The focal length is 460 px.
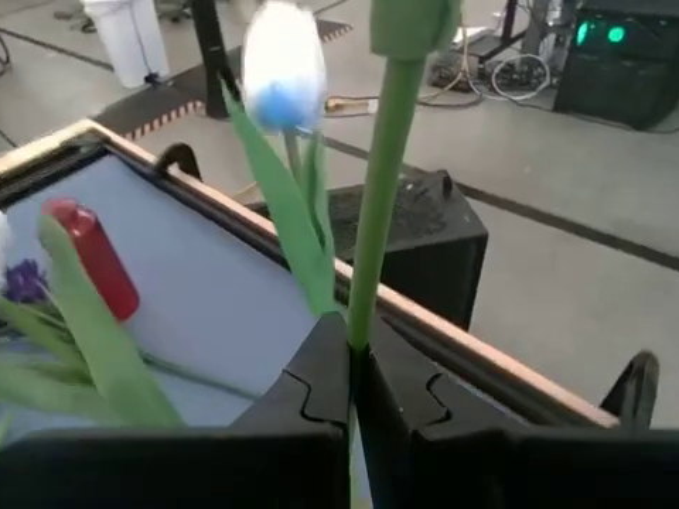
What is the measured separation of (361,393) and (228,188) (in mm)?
2240

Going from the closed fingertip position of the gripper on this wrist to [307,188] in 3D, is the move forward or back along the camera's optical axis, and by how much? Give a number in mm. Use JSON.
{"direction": "forward", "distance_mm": 75}

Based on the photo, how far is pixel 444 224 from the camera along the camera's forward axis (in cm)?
96.4

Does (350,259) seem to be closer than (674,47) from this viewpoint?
Yes

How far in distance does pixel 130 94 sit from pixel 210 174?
4.784 feet

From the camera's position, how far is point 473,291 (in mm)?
1053

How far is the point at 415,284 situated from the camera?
3.265 ft

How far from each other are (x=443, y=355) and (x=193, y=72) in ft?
11.762

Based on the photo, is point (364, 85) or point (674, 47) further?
point (364, 85)

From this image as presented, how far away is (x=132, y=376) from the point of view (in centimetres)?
14.2

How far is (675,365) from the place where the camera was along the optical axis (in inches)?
52.75

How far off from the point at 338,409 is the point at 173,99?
3.424 metres

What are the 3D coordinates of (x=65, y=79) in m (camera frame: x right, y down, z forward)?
(-2.223, -1.419, 3.559)

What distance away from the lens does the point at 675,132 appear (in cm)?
228.9

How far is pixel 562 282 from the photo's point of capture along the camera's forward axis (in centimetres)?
161.4

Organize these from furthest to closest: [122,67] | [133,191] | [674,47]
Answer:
[122,67]
[674,47]
[133,191]

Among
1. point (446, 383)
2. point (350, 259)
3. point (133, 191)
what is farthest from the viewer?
point (350, 259)

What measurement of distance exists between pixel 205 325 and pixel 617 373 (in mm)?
1297

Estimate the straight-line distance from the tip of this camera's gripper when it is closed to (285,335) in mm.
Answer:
332

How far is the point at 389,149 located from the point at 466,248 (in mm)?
913

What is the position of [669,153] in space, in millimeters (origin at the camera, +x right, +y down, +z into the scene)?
(1482, -456, 2161)

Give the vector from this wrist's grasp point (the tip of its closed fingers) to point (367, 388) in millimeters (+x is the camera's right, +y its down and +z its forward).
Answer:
(2, 6, -24)

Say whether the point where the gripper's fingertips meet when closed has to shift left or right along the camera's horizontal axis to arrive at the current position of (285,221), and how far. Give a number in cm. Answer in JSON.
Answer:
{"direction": "left", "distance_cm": 2.5}

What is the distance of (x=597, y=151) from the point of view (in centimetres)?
222.7

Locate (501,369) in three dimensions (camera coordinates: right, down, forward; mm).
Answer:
(130, 93, 379)

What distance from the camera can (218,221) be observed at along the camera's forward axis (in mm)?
565
